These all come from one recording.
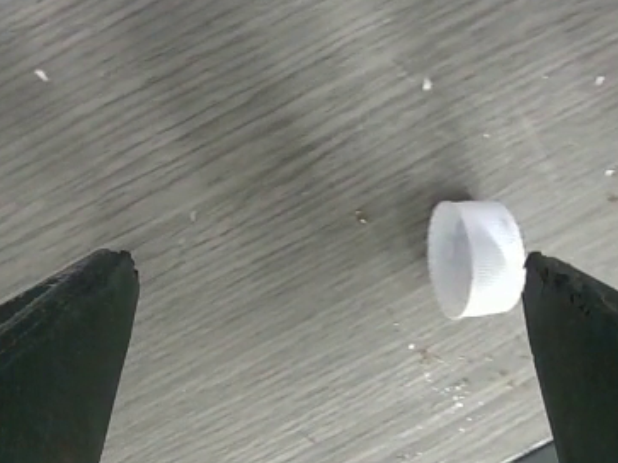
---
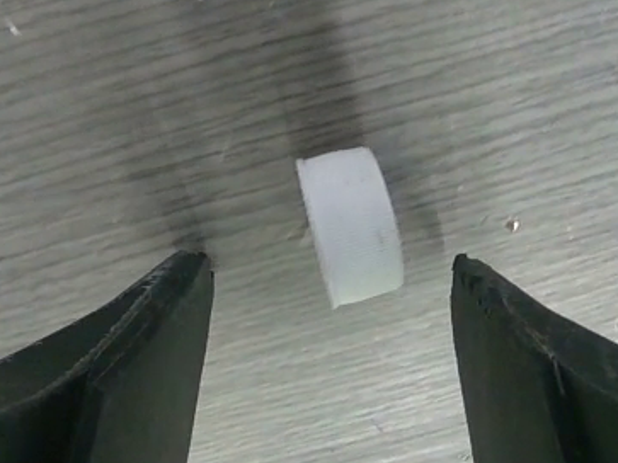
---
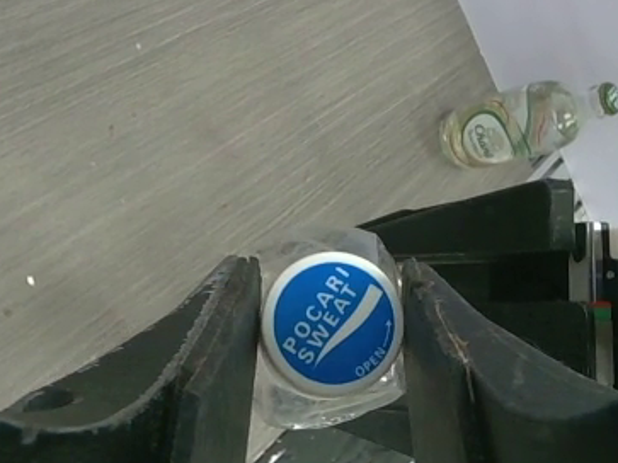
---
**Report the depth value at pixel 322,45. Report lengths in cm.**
About 56.6 cm from the camera.

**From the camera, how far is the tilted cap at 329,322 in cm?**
The camera is 13.4 cm from the tilted cap at 329,322.

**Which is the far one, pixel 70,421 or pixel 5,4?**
That's pixel 5,4.

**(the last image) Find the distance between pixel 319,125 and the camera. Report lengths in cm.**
About 55.3 cm.

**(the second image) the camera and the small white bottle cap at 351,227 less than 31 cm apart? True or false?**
True.

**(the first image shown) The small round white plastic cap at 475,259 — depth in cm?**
The small round white plastic cap at 475,259 sits about 16.4 cm away.

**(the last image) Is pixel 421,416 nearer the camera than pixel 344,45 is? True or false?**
True.

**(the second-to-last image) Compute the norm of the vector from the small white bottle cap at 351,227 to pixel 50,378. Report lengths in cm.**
That's roughly 6.7 cm.

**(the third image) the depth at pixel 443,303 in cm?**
11.1 cm.

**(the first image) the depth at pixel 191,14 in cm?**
It's about 15.8 cm away.

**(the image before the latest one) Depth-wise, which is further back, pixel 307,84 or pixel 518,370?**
Pixel 307,84 is deeper.

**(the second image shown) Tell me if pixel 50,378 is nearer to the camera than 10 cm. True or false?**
True.

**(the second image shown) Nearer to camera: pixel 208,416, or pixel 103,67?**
Pixel 103,67 is nearer the lens.

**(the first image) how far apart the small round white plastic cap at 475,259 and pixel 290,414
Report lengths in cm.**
Close to 7.7 cm.

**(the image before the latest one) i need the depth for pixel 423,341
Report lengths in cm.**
The camera is 17.4 cm from pixel 423,341.

